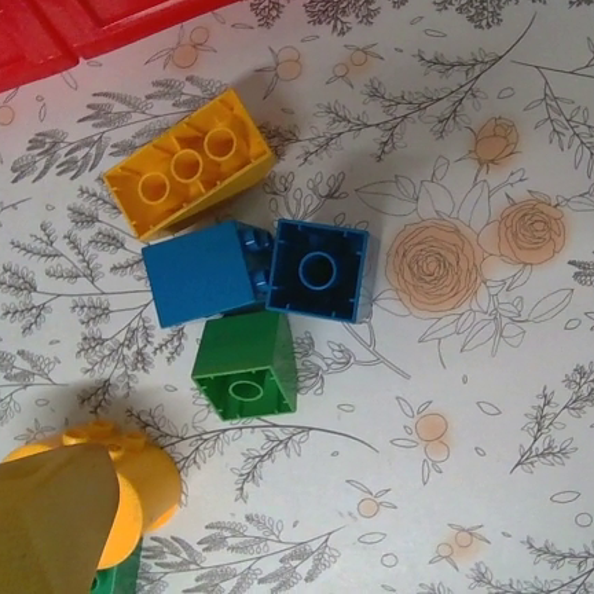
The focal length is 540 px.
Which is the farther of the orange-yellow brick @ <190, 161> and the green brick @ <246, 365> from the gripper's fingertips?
The orange-yellow brick.
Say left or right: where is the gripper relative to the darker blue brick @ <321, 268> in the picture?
Right.
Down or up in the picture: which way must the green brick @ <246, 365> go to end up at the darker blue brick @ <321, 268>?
Up.
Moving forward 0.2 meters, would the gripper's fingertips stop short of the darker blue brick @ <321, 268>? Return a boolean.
False
